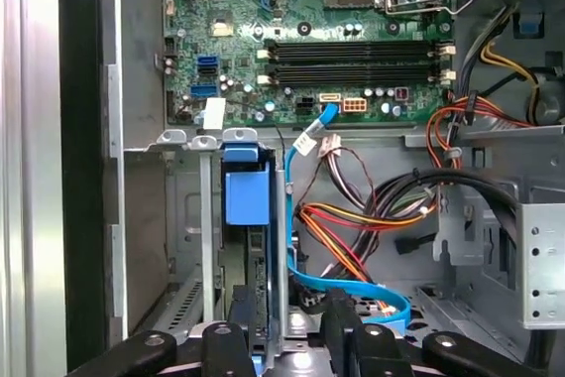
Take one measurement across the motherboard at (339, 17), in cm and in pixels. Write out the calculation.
True size: about 24.4 cm
Edge pixels: (165, 17), (452, 17)
Size in pixels = 452 - 165 = 287 px
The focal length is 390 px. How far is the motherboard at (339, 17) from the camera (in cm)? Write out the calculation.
Depth = focal length * true size / size in pixels = 390 * 24.4 / 287 = 33.2 cm
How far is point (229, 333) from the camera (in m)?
0.106
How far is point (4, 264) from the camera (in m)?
0.360
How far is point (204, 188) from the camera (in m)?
0.199
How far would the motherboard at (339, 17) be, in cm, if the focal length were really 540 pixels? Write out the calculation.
Depth = focal length * true size / size in pixels = 540 * 24.4 / 287 = 45.9 cm
